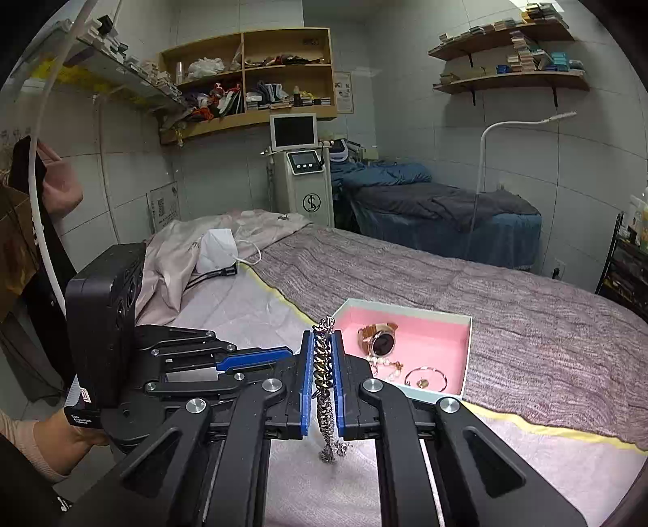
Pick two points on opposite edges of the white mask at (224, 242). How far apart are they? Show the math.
True size ≈ 9.6 cm
Edge pixels: (222, 228), (229, 267)
Size in pixels = sqrt((229 - 222)^2 + (267 - 228)^2) = 40 px
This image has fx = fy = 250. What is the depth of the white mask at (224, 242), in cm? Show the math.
Distance from the camera = focal length * true size / size in pixels = 250 * 9.6 / 40 = 60.0 cm
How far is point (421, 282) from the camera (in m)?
0.50
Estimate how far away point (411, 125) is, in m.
1.99
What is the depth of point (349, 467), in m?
0.18
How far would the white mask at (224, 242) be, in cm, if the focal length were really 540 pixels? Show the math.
Distance from the camera = focal length * true size / size in pixels = 540 * 9.6 / 40 = 129.6 cm
